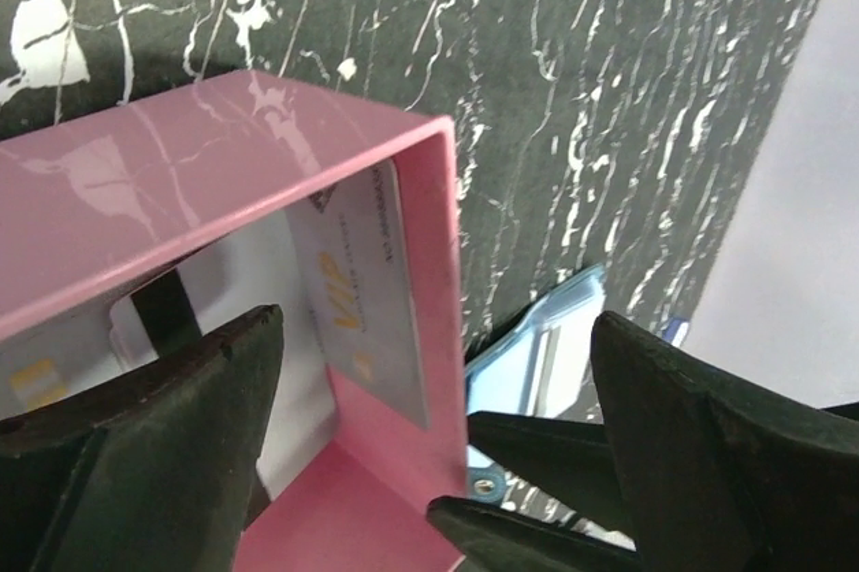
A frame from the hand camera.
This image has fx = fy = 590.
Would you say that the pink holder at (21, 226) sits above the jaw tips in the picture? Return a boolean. true
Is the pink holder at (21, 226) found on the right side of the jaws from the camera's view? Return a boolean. false
